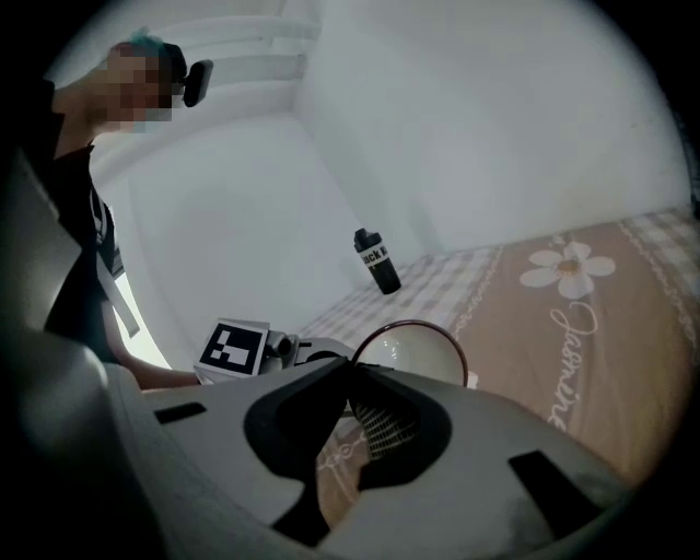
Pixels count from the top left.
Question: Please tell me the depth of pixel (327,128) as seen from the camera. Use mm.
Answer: 604 mm.

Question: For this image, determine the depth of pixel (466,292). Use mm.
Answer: 289 mm.

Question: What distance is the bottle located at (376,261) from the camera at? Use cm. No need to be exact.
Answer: 48 cm.

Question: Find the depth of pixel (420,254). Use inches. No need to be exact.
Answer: 25 in.

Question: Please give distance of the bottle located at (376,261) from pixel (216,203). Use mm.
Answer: 702 mm.

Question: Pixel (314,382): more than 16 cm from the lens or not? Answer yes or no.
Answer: No.

